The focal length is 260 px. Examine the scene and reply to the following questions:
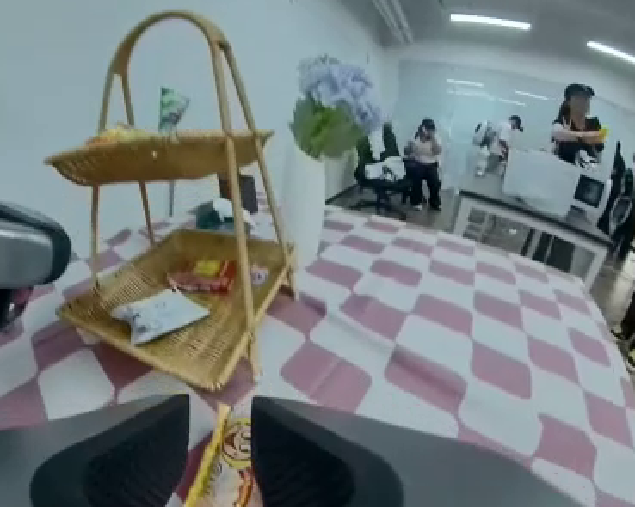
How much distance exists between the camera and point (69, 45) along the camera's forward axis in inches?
20.44

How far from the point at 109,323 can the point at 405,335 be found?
34.6cm

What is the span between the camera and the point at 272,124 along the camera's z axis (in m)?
1.801

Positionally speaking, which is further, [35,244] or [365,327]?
[365,327]

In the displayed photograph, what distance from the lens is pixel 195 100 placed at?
1145 mm

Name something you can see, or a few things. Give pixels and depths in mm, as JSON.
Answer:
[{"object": "packet", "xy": [228, 471], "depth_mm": 144}]

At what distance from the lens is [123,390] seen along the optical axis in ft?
0.579

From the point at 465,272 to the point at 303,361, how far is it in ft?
1.191

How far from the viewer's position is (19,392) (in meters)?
0.124

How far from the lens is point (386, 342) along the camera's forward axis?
0.299 m

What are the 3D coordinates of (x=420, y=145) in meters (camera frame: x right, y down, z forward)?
(1.338, -1.324, 3.248)

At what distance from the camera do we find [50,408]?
0.426ft

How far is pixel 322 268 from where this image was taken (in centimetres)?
43.4

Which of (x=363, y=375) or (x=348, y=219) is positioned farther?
(x=348, y=219)

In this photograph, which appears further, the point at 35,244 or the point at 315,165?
the point at 315,165

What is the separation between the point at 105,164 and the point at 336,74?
279mm

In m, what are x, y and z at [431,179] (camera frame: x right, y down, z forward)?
(1.434, -0.898, 3.279)

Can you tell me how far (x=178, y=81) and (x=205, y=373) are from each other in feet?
4.543
